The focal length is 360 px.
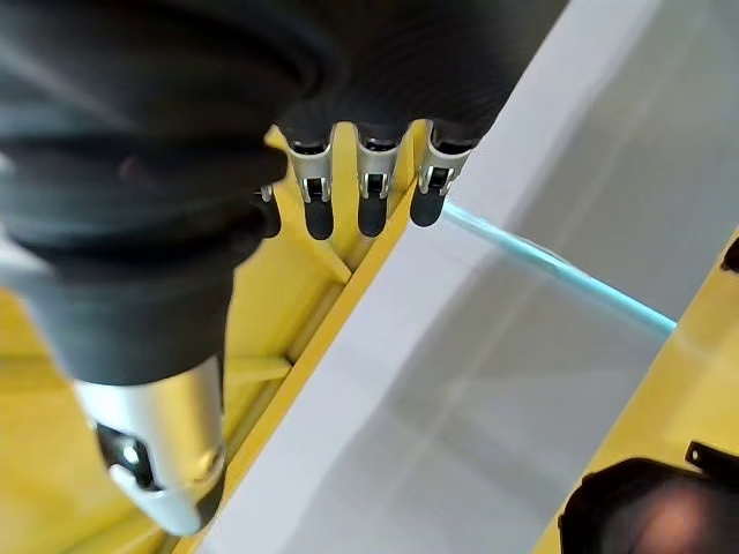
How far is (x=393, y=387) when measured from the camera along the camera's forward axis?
26.15 inches

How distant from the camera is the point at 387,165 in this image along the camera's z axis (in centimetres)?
15.3

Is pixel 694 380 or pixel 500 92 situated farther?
pixel 694 380

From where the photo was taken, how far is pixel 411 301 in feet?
2.24

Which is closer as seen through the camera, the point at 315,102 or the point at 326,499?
the point at 315,102

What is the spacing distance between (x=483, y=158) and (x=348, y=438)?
58.2 centimetres

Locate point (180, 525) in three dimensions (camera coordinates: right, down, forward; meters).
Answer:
(-0.038, 0.051, 0.081)

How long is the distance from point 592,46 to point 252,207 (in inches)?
35.17

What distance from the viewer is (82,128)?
0.04 m

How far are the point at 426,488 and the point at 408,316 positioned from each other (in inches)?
11.69

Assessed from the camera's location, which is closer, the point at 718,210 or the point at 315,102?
the point at 315,102

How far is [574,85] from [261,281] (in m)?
0.71

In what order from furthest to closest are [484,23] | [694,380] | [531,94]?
[531,94]
[694,380]
[484,23]

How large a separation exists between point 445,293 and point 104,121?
25.99 inches

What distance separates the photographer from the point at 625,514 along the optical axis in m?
0.28

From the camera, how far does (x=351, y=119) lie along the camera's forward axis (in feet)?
0.28

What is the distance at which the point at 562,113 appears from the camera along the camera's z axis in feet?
2.21

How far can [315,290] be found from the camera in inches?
16.75

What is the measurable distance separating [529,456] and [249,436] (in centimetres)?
45.9

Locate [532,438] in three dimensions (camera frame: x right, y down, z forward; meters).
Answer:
(0.299, 0.237, 0.606)

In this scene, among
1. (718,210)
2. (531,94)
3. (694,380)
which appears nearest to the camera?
(694,380)

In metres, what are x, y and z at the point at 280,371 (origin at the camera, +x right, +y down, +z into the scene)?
(-0.081, 0.086, 0.409)

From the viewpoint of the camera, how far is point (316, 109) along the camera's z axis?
80 mm
